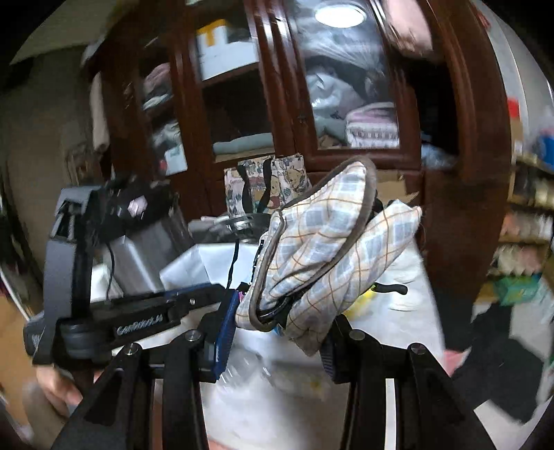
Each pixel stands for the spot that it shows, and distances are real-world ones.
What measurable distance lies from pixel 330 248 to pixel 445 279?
33.09 inches

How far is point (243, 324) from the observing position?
96 millimetres

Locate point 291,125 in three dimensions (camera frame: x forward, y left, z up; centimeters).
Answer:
(58.7, -5.3, 35.6)

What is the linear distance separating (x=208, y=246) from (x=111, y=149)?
1.158m

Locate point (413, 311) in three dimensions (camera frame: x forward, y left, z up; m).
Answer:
(0.283, -0.232, -0.117)

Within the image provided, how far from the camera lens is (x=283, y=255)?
0.276 ft

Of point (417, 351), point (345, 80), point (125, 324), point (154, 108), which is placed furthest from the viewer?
point (154, 108)

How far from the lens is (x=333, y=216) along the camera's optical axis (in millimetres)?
70

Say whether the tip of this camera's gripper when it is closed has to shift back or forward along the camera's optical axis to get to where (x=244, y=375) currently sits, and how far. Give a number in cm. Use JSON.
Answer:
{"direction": "forward", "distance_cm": 12.3}

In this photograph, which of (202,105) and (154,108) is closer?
(202,105)

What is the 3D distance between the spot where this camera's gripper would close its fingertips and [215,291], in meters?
0.073

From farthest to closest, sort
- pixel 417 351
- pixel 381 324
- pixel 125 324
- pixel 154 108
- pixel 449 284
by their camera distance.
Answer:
1. pixel 154 108
2. pixel 449 284
3. pixel 381 324
4. pixel 125 324
5. pixel 417 351

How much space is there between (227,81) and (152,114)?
49.3 centimetres

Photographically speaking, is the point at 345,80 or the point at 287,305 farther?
the point at 345,80

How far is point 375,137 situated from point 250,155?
429 millimetres

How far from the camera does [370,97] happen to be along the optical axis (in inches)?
19.36

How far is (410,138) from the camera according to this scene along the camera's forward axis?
18.80 inches

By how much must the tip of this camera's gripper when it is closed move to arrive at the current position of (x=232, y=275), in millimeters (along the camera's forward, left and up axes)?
(277, 82, -30)

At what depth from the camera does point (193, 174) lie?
81.2cm

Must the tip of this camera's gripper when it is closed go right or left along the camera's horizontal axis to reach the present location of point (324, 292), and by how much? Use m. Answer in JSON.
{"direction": "right", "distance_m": 0.019}

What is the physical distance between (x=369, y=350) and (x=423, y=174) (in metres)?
0.653

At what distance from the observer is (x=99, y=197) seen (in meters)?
0.113

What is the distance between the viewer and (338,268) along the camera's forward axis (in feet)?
0.253

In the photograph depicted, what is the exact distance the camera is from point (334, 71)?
51.0 centimetres

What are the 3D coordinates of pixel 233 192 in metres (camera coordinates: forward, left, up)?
(0.630, 0.122, 0.146)

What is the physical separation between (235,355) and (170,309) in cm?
22.1

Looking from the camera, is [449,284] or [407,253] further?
[449,284]
